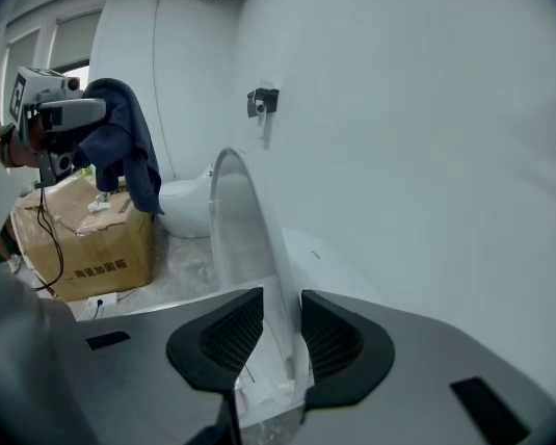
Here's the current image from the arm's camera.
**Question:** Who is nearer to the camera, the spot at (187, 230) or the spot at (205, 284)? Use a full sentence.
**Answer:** Measured from the camera, the closer of the spot at (187, 230) and the spot at (205, 284) is the spot at (205, 284).

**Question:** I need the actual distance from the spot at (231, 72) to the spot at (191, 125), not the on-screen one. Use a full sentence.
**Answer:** The direct distance between the spot at (231, 72) and the spot at (191, 125) works out to 66 cm.

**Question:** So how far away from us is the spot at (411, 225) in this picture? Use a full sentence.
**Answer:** Relative to the camera, the spot at (411, 225) sits at a depth of 29 cm.

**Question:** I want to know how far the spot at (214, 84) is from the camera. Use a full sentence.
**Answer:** From the look of it, the spot at (214, 84) is 116 cm from the camera.

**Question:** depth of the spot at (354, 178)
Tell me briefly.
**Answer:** The depth at the spot at (354, 178) is 41 cm.

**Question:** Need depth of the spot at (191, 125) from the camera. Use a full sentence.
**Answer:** The spot at (191, 125) has a depth from the camera of 127 cm.

